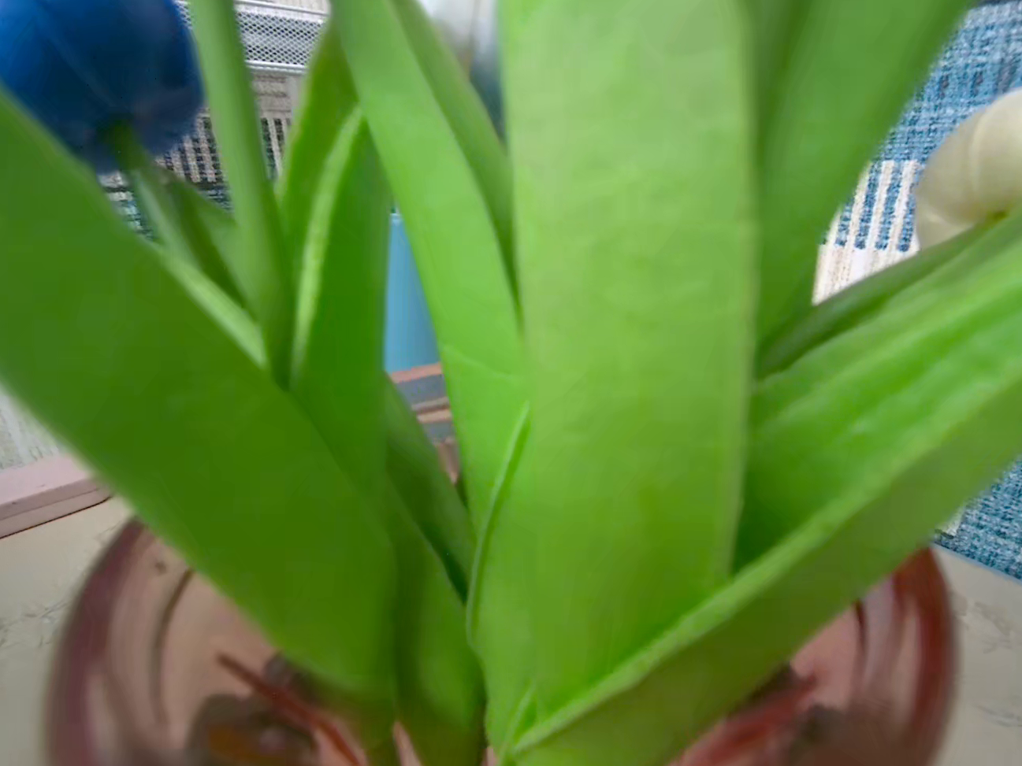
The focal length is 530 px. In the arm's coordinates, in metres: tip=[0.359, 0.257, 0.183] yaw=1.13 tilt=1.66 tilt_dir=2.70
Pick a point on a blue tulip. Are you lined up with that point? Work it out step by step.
Blue tulip: at (67, 19)
Spot straight below the gripper: below the picture
Error right in the picture ≈ -0.058 m
Error up in the picture ≈ 0.013 m
Picture right, in the arm's axes = (cos(yaw), sin(yaw)) = (cos(1.13), sin(1.13)) = (0.427, 0.904)
Picture up, in the arm's axes = (-sin(yaw), cos(yaw)) = (-0.904, 0.427)
Move = error right × picture right + error up × picture up = -0.058 × (0.427, 0.904) + 0.013 × (-0.904, 0.427) = (-0.037, -0.047) m
Target = tip + move = (0.359, 0.257) + (-0.037, -0.047) = (0.322, 0.210) m
Length of the move = √((-0.037)² + (-0.047)²) = 0.060 m
Lined up (within 0.02 m)? 0.060 ≥ 0.02, so no
